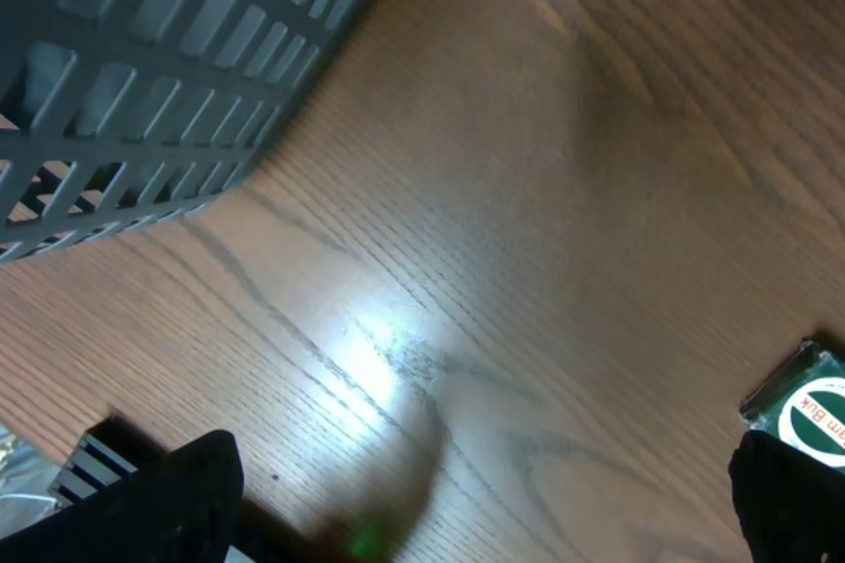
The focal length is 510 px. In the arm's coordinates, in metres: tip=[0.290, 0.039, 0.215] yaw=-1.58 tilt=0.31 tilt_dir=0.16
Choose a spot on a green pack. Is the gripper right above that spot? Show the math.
Green pack: at (816, 405)
Going straight down, the gripper lands at: (498, 283)
Offset right in the picture ~ 0.185 m
Offset up in the picture ~ -0.064 m
Picture right, in the arm's axes = (cos(yaw), sin(yaw)) = (cos(-1.58), sin(-1.58)) = (-0.009, -1.000)
Picture up, in the arm's axes = (-sin(yaw), cos(yaw)) = (1.000, -0.009)
Move = offset right * picture right + offset up * picture up = 0.185 * (-0.009, -1.000) + (-0.064) * (1.000, -0.009) = (-0.066, -0.184) m
Goal = tip + move = (0.290, 0.039) + (-0.066, -0.184) = (0.224, -0.145) m
Distance to move = sqrt((-0.066)**2 + (-0.184)**2) = 0.195 m
Lined up (within 0.02 m)? 0.195 >= 0.02, so no
